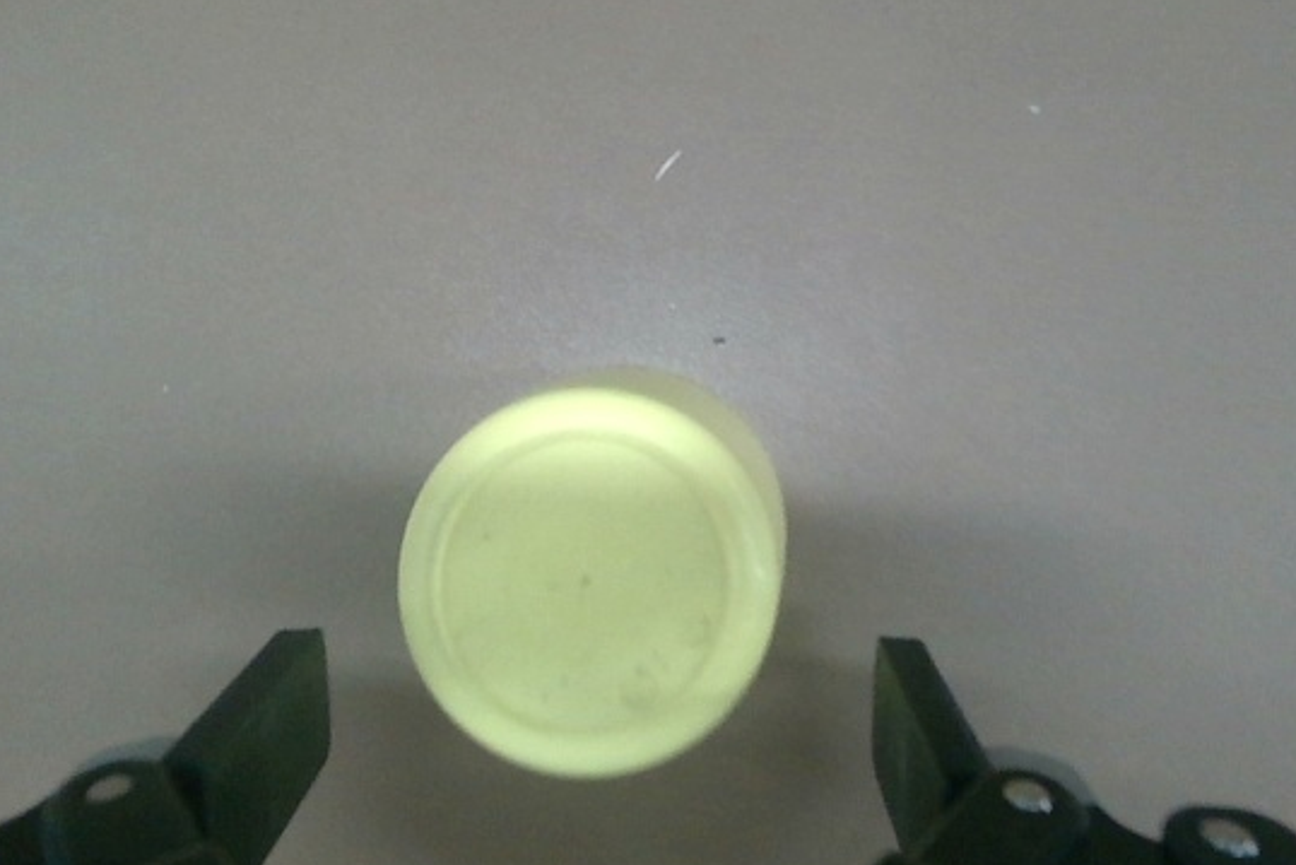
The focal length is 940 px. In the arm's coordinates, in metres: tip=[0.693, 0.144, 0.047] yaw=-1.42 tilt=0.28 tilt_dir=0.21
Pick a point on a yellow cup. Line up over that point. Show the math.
Yellow cup: at (596, 572)
Going straight down, the gripper lands at: (609, 661)
Offset right in the image ~ 0.001 m
Offset up in the image ~ 0.019 m
Image right, in the arm's axes = (cos(yaw), sin(yaw)) = (cos(-1.42), sin(-1.42)) = (0.150, -0.989)
Image up, in the arm's axes = (-sin(yaw), cos(yaw)) = (0.989, 0.150)
Move = offset right * image right + offset up * image up = 0.001 * (0.150, -0.989) + 0.019 * (0.989, 0.150) = (0.019, 0.002) m
Target = tip + move = (0.693, 0.144) + (0.019, 0.002) = (0.712, 0.146) m
Distance to move = sqrt(0.019**2 + 0.002**2) = 0.019 m
Lined up already (within 0.02 m)? 0.019 < 0.02, so yes
